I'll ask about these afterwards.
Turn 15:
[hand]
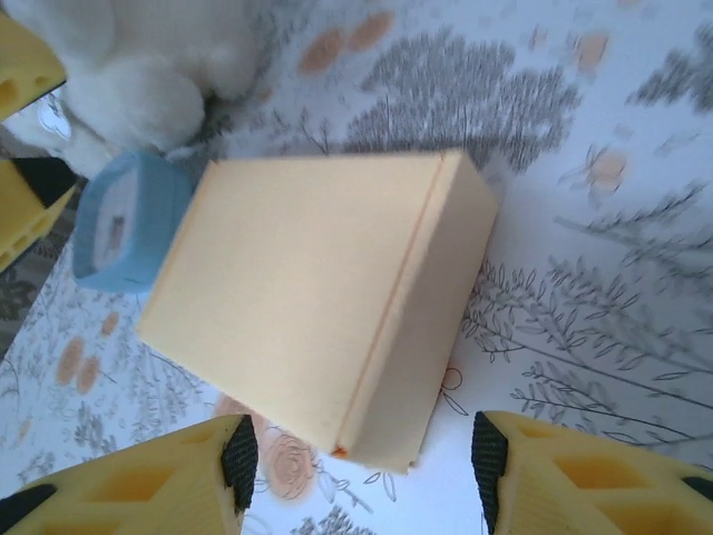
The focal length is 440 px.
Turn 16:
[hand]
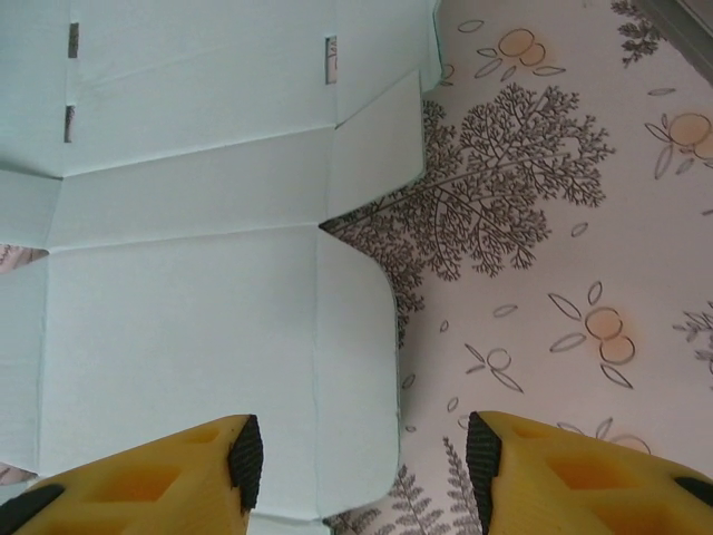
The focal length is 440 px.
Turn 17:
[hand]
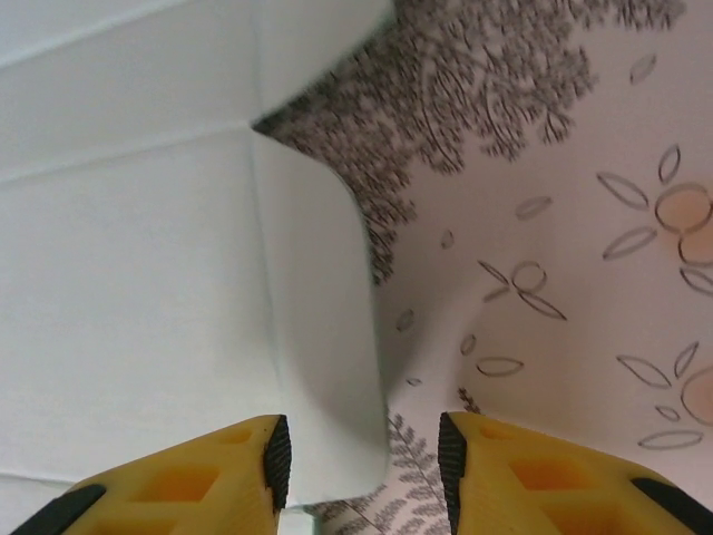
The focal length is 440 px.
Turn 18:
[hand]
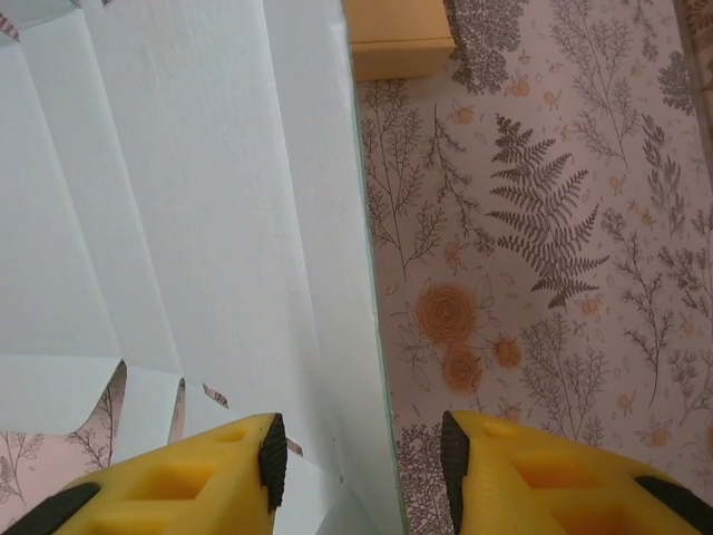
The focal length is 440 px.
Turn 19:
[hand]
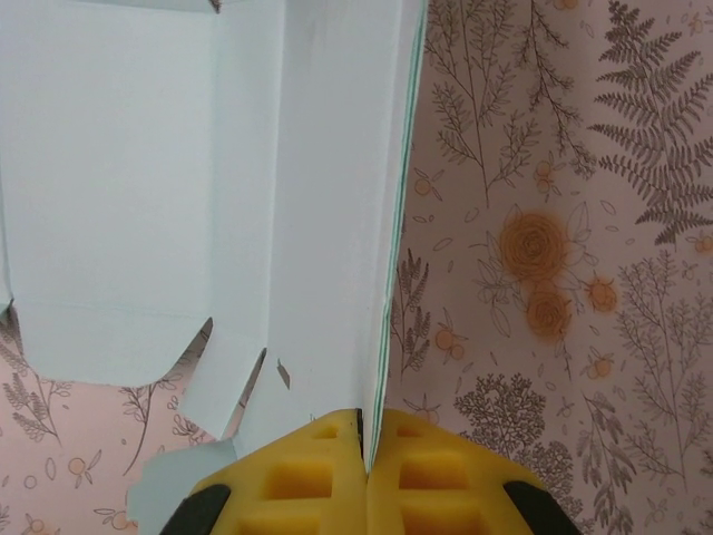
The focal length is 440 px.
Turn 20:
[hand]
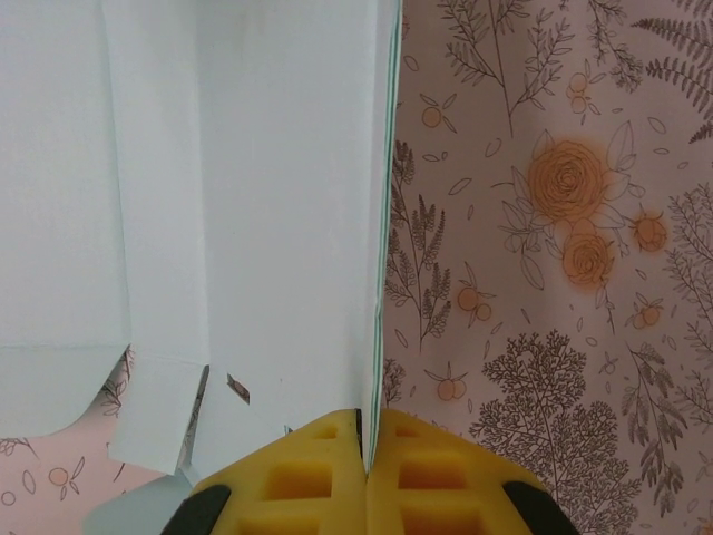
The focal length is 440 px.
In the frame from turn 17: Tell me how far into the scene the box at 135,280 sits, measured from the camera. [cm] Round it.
13 centimetres
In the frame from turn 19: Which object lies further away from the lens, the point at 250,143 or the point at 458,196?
the point at 458,196
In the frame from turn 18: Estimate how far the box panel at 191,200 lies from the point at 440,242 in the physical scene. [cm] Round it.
21 centimetres
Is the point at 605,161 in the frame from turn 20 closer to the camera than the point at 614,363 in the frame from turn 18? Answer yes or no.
yes
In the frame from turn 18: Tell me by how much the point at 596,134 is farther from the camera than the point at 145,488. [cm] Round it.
30 centimetres
